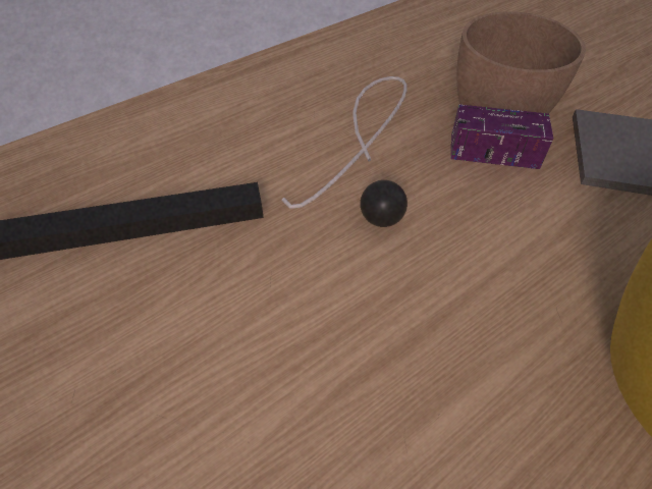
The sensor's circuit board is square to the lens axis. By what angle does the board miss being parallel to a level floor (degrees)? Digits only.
40

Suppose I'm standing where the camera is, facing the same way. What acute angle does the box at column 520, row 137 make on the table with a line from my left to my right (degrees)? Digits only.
10

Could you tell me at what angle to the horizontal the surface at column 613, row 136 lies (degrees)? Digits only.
0

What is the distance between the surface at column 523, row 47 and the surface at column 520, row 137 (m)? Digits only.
0.155

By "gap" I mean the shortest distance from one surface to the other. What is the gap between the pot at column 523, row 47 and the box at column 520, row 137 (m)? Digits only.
0.010

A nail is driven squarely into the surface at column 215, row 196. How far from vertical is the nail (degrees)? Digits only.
0

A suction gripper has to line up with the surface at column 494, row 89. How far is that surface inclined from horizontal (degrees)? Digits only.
85

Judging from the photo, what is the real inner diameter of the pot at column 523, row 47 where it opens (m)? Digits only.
0.109

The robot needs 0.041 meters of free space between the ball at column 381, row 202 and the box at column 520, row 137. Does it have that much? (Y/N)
Y

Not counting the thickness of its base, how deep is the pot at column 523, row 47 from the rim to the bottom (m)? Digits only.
0.068

